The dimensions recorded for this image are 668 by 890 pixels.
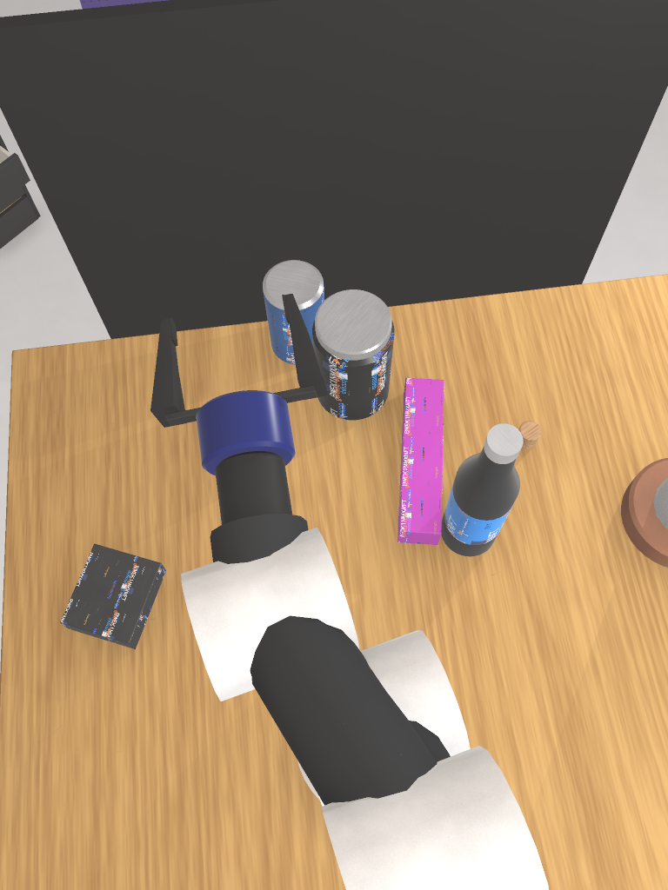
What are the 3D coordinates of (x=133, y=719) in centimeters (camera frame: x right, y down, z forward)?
(-19.9, 27.2, 82.8)

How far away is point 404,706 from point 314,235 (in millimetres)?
1006

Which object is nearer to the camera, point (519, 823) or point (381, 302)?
point (519, 823)

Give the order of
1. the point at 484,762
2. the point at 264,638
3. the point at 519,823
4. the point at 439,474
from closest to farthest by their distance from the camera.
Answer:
the point at 519,823 → the point at 484,762 → the point at 264,638 → the point at 439,474

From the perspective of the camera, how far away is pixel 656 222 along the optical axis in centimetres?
206.4

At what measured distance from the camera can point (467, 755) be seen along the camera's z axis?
1.812 ft

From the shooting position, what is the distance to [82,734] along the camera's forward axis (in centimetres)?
82.2

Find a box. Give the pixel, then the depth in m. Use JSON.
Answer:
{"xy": [114, 596], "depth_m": 0.850}

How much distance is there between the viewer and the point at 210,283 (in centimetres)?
152.1

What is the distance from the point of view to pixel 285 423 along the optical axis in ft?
2.331

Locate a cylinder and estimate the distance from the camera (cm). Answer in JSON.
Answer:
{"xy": [530, 434], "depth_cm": 92.5}

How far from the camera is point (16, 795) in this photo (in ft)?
2.624

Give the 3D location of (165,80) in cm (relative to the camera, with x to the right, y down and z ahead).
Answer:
(-22.3, -48.4, 110.9)

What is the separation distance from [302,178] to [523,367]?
53.1 cm

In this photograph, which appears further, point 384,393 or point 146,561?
point 384,393

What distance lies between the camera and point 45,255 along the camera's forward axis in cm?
204.5

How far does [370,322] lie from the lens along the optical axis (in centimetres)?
84.3

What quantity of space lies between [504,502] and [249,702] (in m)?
0.323

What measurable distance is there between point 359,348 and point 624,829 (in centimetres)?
52.0
